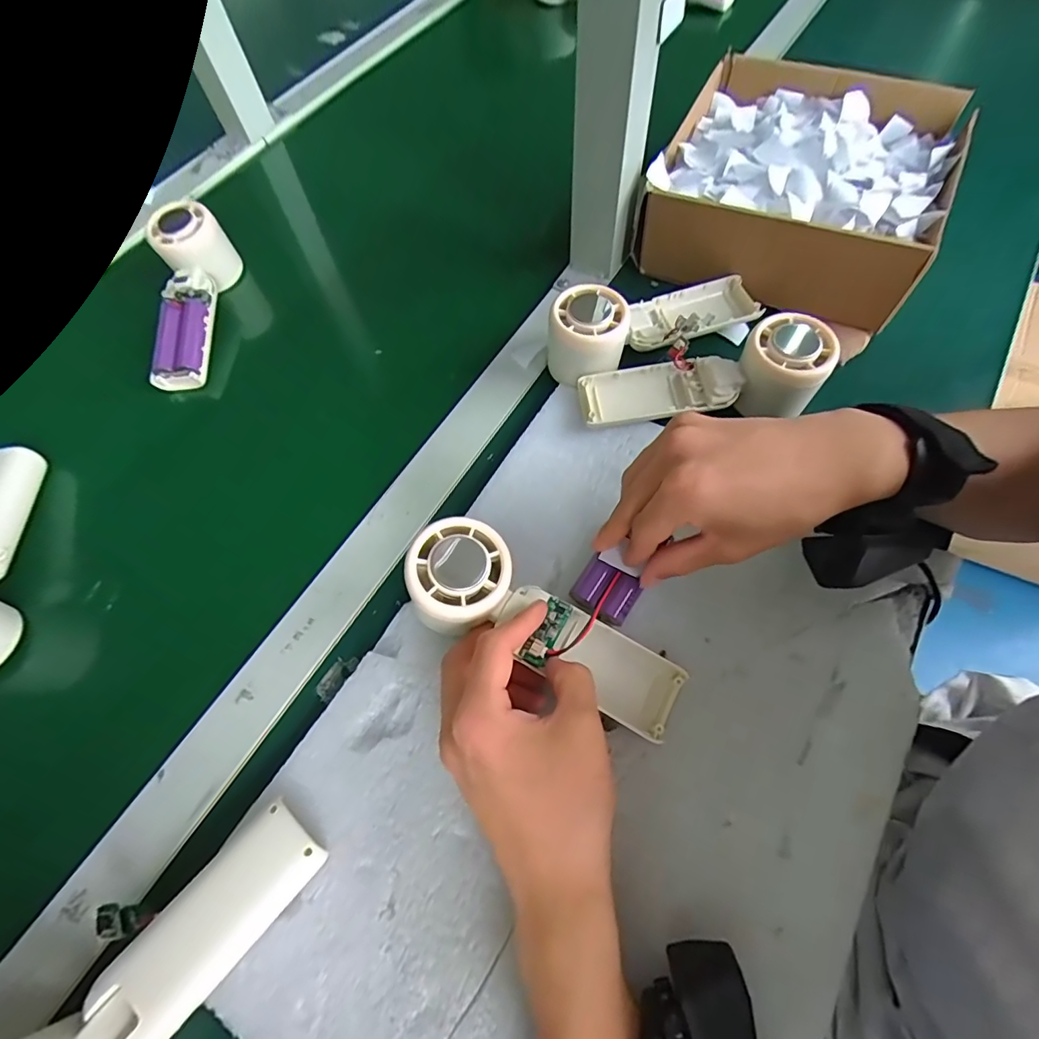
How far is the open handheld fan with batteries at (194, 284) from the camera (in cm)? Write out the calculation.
Edge pixels: (190, 199), (194, 390)
Physical span ≈ 16.3 cm
Span in pixels = sqrt((194 - 190)^2 + (390 - 199)^2) = 191 px
Focal length ≈ 510 px
Depth = focal length * physical span / span in pixels = 510 * 16.3 / 191 = 43.5 cm
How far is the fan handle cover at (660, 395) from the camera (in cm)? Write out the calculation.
Edge pixels: (580, 404), (743, 378)
Physical span ≈ 11.8 cm
Span in pixels = sqrt((743 - 580)^2 + (404 - 378)^2) = 165 px
Depth = focal length * physical span / span in pixels = 510 * 11.8 / 165 = 36.5 cm
